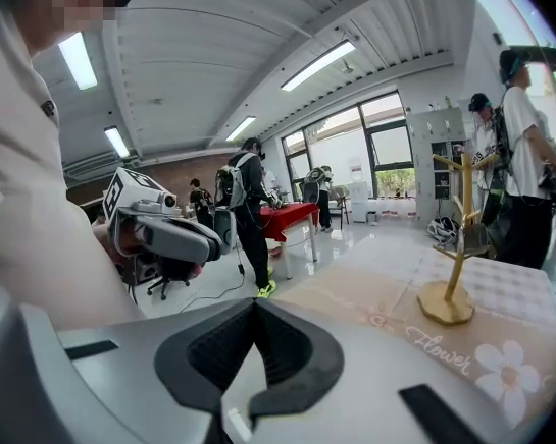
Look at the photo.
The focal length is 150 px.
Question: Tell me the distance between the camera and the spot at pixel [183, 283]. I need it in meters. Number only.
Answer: 1.95

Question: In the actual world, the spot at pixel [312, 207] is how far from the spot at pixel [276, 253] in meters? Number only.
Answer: 0.95

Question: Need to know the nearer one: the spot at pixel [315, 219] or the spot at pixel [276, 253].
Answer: spot at pixel [315, 219]

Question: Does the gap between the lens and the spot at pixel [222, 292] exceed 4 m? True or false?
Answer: False.

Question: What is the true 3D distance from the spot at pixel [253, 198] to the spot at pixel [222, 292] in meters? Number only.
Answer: 1.21

